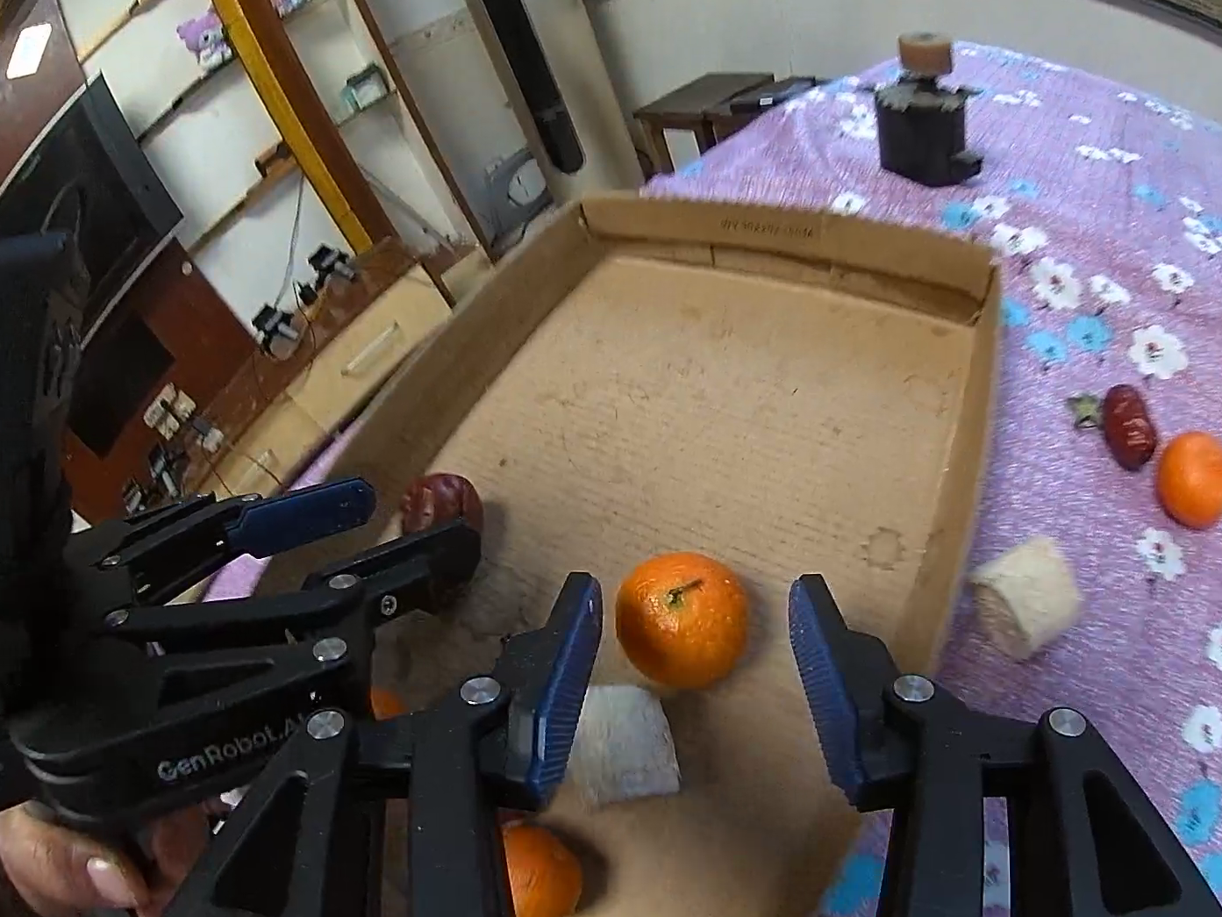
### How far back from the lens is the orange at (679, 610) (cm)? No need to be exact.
About 13 cm.

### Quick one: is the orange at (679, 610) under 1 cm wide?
No.

